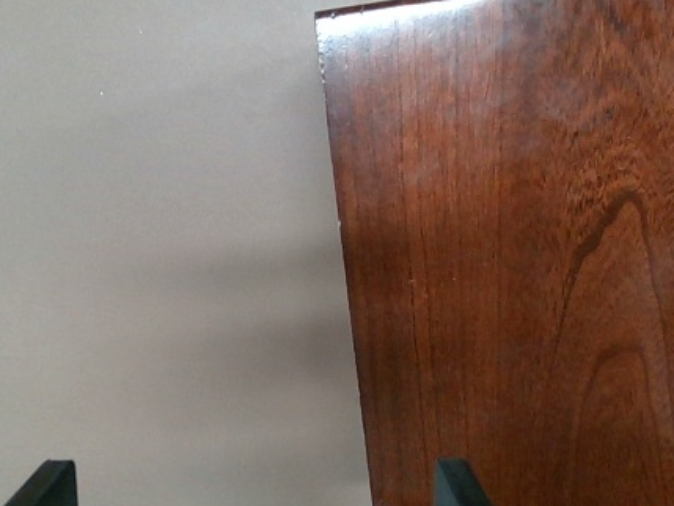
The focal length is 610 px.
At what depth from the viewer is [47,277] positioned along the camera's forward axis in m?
0.569

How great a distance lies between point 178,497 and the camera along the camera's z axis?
2.054 ft

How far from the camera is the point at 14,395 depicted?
599mm

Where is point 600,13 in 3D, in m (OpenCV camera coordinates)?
(0.135, -0.123, 0.319)

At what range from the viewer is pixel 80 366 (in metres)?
0.592

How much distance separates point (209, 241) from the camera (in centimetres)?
56.1

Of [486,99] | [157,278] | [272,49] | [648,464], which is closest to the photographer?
[486,99]

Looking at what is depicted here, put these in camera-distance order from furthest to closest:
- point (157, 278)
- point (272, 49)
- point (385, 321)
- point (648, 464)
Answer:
point (157, 278)
point (272, 49)
point (648, 464)
point (385, 321)

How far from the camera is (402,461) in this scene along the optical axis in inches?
14.89

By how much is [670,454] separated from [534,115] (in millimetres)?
221

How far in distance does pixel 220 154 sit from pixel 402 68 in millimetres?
259

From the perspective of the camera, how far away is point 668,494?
0.383 meters

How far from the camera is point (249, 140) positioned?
21.25 inches

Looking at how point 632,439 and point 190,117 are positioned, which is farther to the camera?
point 190,117

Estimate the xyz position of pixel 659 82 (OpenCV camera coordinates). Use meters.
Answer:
(0.167, -0.089, 0.327)

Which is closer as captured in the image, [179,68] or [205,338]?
[179,68]

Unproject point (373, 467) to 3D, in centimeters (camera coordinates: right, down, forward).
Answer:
(2.2, 13.3, 38.0)

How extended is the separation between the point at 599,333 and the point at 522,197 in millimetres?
93

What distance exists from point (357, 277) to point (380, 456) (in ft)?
0.381

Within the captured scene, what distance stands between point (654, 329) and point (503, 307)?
8.7 centimetres

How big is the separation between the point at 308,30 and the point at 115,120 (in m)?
0.189

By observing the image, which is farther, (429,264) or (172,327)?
(172,327)

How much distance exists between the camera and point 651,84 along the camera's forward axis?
12.87 inches
